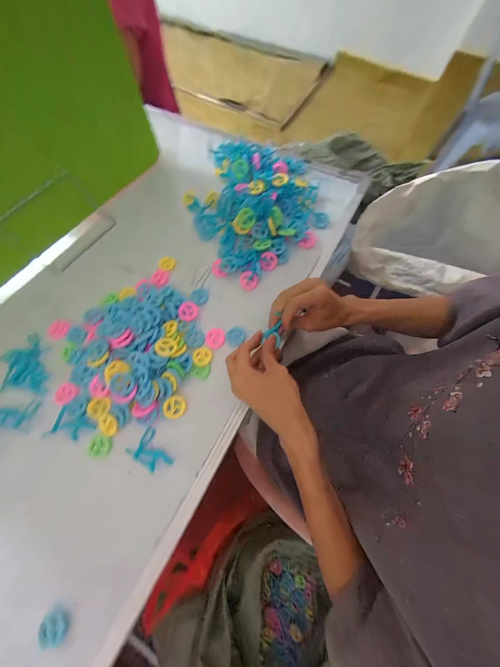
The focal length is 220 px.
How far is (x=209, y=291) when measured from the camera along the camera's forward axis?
1.234 ft

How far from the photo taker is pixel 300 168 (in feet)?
1.562

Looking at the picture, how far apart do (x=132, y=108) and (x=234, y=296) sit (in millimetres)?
414

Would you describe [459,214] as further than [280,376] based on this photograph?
Yes

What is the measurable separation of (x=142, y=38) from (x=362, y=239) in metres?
0.734

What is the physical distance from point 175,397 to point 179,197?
1.759 ft

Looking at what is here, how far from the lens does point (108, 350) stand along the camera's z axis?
0.323 m

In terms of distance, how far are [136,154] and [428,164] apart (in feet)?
3.972

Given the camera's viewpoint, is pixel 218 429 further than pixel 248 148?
No

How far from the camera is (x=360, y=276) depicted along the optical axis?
1.535 ft

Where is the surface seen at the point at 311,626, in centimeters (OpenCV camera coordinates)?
(9.4, 45.3, 34.4)

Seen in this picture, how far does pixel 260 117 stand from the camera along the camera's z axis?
4.335 feet

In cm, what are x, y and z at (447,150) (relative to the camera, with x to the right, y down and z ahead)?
(88.3, -81.8, 99.3)

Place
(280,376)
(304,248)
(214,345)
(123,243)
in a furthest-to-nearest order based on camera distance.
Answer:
(123,243)
(304,248)
(214,345)
(280,376)

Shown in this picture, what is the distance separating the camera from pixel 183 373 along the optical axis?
0.323 metres

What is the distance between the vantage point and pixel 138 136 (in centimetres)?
46.8

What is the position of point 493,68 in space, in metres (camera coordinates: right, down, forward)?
(0.941, -1.024, 0.861)

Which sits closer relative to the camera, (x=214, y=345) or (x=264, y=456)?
(x=214, y=345)

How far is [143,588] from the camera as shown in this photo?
26.9cm

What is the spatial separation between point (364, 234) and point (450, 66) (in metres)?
1.495

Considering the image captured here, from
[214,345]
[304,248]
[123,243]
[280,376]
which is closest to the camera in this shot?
[280,376]

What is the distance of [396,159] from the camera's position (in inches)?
66.58

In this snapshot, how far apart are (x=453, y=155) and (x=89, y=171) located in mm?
1467
